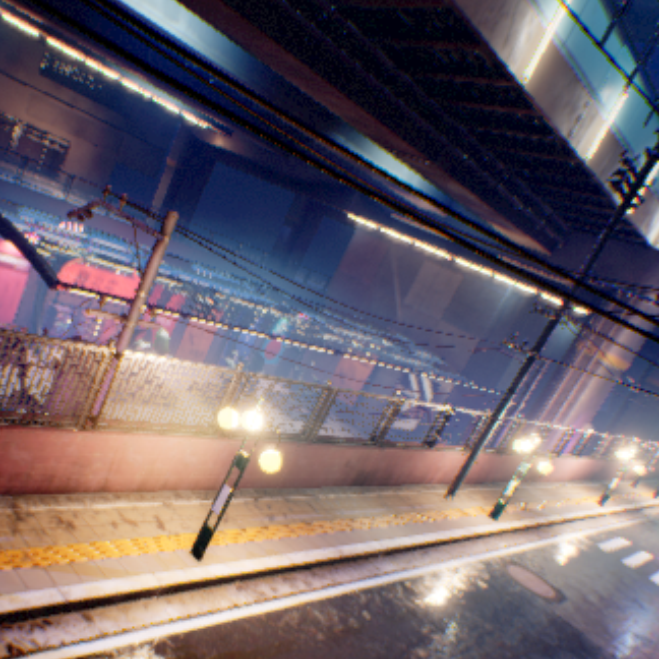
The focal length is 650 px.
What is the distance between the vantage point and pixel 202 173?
48.2 meters

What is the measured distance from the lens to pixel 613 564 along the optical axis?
19.4m

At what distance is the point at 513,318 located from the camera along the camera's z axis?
45.0 metres

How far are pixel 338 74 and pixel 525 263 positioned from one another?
55.0ft

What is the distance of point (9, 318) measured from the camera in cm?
3099

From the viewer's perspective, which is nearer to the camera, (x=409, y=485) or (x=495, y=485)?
(x=409, y=485)

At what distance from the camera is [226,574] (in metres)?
8.46

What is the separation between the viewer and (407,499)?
15.5 m

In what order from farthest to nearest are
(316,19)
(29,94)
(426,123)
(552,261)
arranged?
(29,94), (552,261), (426,123), (316,19)

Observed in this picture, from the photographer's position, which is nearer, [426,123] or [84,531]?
[84,531]

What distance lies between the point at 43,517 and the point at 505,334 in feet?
133

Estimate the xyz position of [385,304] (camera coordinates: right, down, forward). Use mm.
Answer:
(3448, -1395, 46859)

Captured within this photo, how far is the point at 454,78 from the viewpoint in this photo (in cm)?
1770

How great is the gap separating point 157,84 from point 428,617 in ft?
94.3

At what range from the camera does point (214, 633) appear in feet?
24.3

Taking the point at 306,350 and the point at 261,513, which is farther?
the point at 306,350

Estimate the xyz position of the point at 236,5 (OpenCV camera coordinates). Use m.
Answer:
(-2.04, -6.49, 14.22)

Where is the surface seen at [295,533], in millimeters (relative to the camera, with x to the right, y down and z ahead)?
(-596, 3495, 10711)

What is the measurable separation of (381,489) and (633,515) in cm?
1749

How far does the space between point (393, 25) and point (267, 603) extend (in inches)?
536

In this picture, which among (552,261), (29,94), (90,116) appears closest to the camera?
(552,261)

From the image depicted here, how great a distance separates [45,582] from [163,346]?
86.1ft

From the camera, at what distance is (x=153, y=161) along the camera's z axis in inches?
2289
